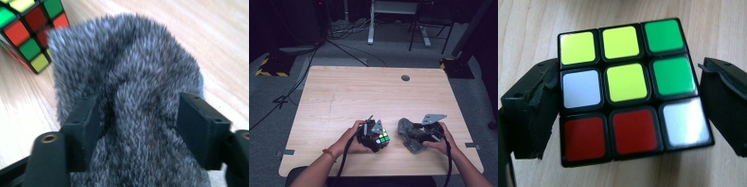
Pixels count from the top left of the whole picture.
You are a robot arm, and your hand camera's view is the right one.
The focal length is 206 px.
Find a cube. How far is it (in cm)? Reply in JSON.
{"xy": [633, 91], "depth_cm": 8.6}
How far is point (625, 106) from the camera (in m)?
0.09
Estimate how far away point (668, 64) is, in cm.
8.9
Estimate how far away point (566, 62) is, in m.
0.10
